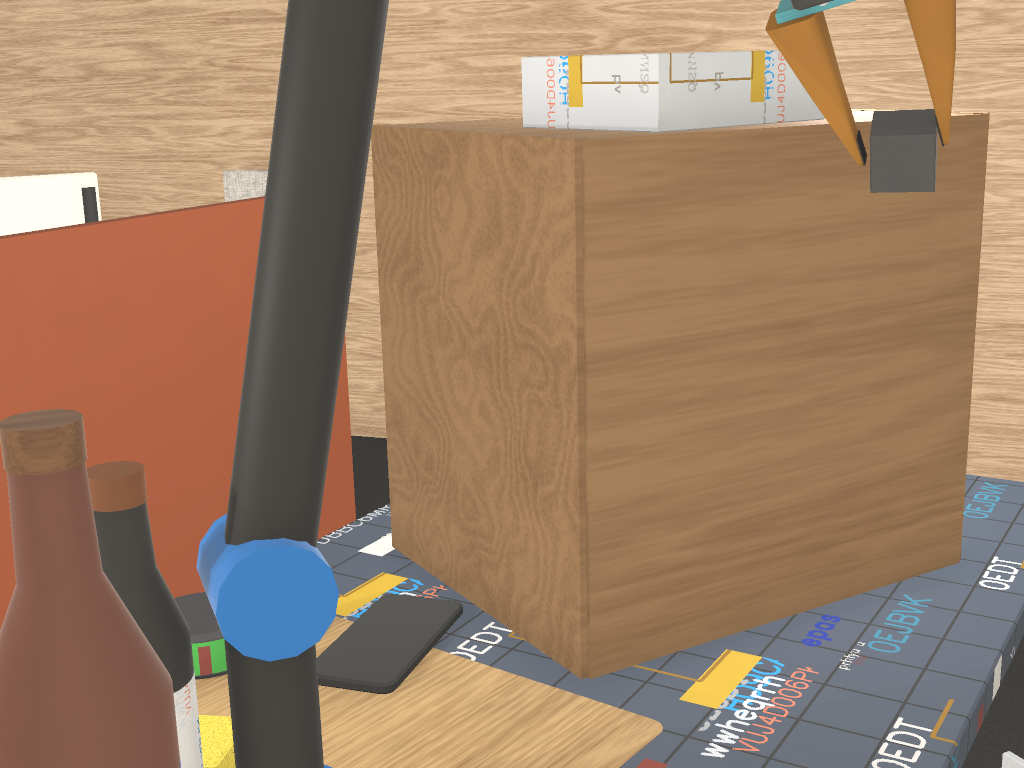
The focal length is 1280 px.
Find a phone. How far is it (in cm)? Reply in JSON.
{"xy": [386, 643], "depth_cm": 95.1}
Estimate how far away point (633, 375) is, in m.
0.87
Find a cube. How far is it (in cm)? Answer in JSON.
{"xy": [903, 151], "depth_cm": 74.6}
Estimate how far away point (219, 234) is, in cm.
150.0
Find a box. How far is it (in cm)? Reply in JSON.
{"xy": [662, 91], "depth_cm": 86.2}
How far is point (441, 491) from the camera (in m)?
1.06
